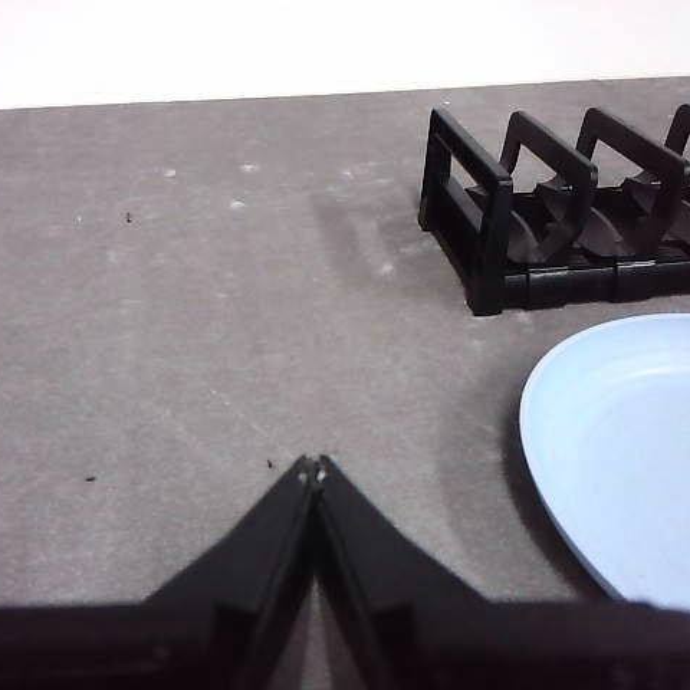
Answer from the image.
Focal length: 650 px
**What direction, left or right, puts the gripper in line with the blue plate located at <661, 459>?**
right

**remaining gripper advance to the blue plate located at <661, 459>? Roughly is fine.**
roughly 12 centimetres

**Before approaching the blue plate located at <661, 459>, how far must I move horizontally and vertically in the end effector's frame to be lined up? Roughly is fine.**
right by 14 centimetres, down by 7 centimetres

